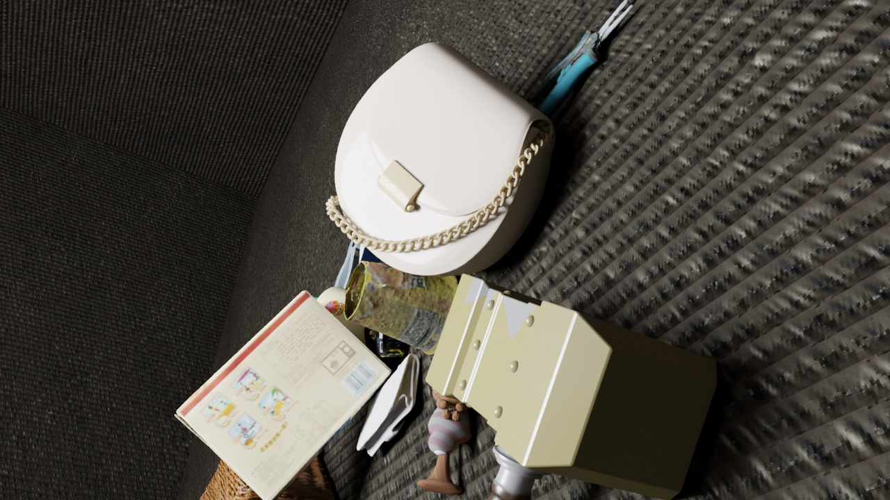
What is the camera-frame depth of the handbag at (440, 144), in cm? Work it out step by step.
Edges: (496, 79), (376, 257)
Physical size parallel to the image plane ≈ 21.7 cm
Size in pixels = √((496 − 376)² + (257 − 79)²) = 215 px
Focal length ≈ 640 px
Distance from the camera = focal length × physical size ÷ size in pixels = 640 × 21.7 ÷ 215 = 64.6 cm
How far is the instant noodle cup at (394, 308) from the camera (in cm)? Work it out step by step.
Edges: (348, 281), (447, 316)
Physical size parallel to the image plane ≈ 11.8 cm
Size in pixels = √((447 − 348)² + (316 − 281)²) = 105 px
Distance from the camera = focal length × physical size ÷ size in pixels = 640 × 11.8 ÷ 105 = 71.9 cm
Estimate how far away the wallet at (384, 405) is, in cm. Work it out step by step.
Edges: (414, 354), (359, 450)
Physical size parallel to the image plane ≈ 13.1 cm
Size in pixels = √((414 − 359)² + (450 − 354)²) = 111 px
Distance from the camera = focal length × physical size ÷ size in pixels = 640 × 13.1 ÷ 111 = 75.5 cm
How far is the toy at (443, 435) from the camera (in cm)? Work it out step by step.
Edges: (454, 398), (439, 493)
Physical size parallel to the image plane ≈ 8.9 cm
Size in pixels = √((454 − 439)² + (493 − 398)²) = 96 px
Distance from the camera = focal length × physical size ÷ size in pixels = 640 × 8.9 ÷ 96 = 59.3 cm
